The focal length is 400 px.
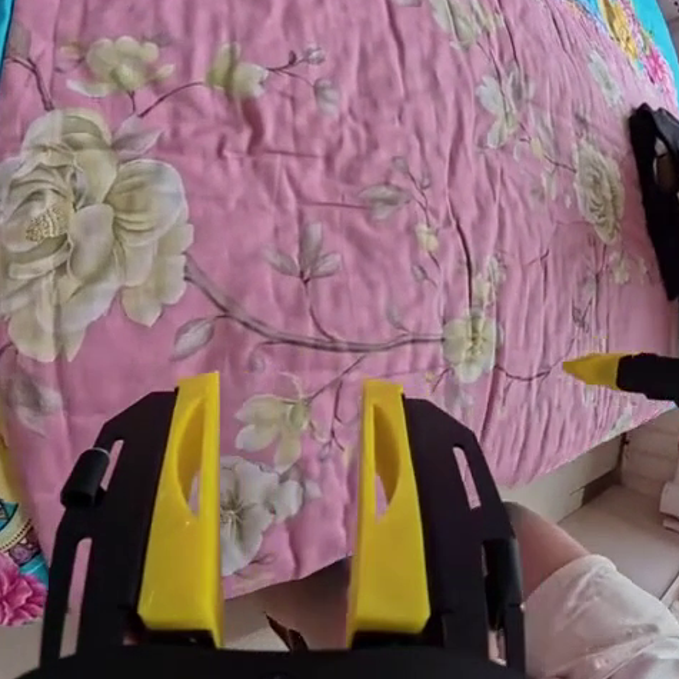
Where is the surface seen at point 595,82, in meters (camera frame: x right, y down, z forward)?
(0.456, -0.452, 0.548)

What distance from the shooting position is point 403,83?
34.9cm

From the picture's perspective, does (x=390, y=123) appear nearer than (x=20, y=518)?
No

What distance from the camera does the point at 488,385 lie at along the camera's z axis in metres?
0.415

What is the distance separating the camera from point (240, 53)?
27.2 cm

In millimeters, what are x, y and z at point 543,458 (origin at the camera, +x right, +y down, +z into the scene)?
(279, 153, 492)

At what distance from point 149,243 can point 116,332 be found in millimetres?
65

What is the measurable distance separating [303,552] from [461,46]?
560 mm

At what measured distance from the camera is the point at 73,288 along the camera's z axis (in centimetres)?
22.1

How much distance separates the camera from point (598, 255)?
54.0 centimetres

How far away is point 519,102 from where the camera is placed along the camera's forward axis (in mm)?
448

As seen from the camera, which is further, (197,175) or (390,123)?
(390,123)

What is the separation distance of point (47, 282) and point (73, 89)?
146 millimetres

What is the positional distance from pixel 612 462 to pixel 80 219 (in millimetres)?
2290

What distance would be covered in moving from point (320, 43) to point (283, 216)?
173 mm

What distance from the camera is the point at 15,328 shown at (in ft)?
0.660

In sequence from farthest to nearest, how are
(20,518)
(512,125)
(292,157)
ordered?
(512,125) → (292,157) → (20,518)

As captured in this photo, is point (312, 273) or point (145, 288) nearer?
point (145, 288)

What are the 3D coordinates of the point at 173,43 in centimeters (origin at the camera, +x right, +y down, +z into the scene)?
(-11.9, -23.2, 24.6)

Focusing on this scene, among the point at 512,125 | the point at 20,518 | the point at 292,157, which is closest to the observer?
the point at 20,518

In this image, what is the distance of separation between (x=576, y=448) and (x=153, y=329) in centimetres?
59.1

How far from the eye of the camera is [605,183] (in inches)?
21.92

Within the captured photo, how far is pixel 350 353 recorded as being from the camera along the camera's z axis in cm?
32.2
